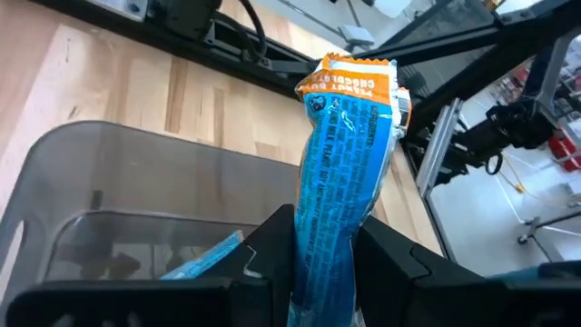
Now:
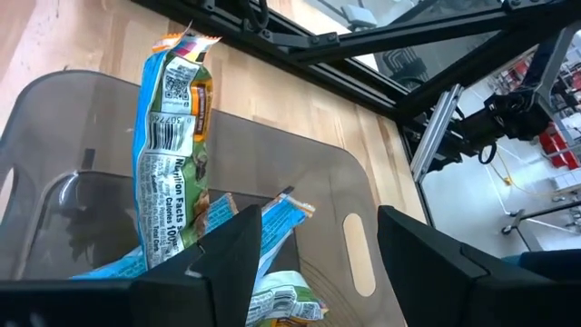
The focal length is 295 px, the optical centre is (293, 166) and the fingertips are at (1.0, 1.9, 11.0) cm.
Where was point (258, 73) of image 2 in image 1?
[258, 99]
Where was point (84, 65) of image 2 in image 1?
[93, 105]
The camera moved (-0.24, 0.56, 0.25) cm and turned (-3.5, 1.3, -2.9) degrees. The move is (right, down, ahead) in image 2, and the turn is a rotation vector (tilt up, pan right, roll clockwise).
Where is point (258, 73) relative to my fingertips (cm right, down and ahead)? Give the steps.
Match in image 1: (258, 99)
Lens distortion: small
Without the rotation = (258, 99) rotated by (3.5, -1.3, 2.9) degrees = (255, 78)
Parallax in y = 78 - 73 = 5 px, too small to triangulate
Depth ≈ 32.4 cm
Right of the camera = (x - centre x) × depth / focal length = (258 - 293) × 32.4 / 295 = -3.8 cm
Down from the camera = (y - centre y) × depth / focal length = (73 - 166) × 32.4 / 295 = -10.2 cm
Offset = (right, down, depth) - fingertips = (-3.8, -10.2, 32.4) - (1.0, 1.9, 11.0) = (-4.8, -12.1, 21.4) cm
If I closed now, would that point be between the fingertips? no
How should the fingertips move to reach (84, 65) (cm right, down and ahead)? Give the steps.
Match in image 1: (93, 105)
Lens distortion: small
Without the rotation = (93, 105) rotated by (3.5, -1.3, 2.9) degrees = (84, 74)
Parallax in y = 74 - 65 = 9 px, too small to triangulate
Depth ≈ 20.9 cm
Right of the camera ≈ -15.0 cm
Down from the camera ≈ -7.2 cm
Offset = (right, down, depth) - fingertips = (-15.0, -7.2, 20.9) - (1.0, 1.9, 11.0) = (-16.0, -9.1, 9.9) cm
If I closed now, would that point be between the fingertips? no
